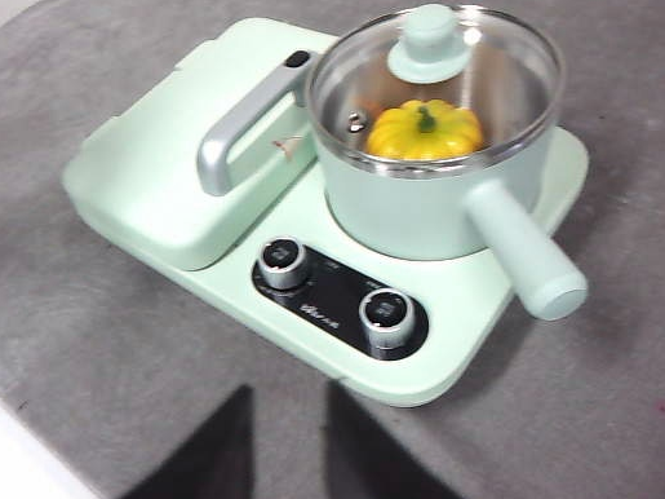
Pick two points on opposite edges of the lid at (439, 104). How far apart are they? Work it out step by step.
True span ≈ 10.3 cm
Edges: (416, 9), (457, 173)
Apparent span = √((457 - 416)² + (173 - 9)²) = 169 px
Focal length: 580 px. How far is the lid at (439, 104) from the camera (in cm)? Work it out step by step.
Distance from the camera = focal length × true span / apparent span = 580 × 10.3 / 169 = 35.3 cm
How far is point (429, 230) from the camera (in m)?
0.367
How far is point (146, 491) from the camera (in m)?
0.080
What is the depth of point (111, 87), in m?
0.697
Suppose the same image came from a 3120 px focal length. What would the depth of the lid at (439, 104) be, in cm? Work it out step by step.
Distance from the camera = focal length × true span / apparent span = 3120 × 10.3 / 169 = 190.2 cm
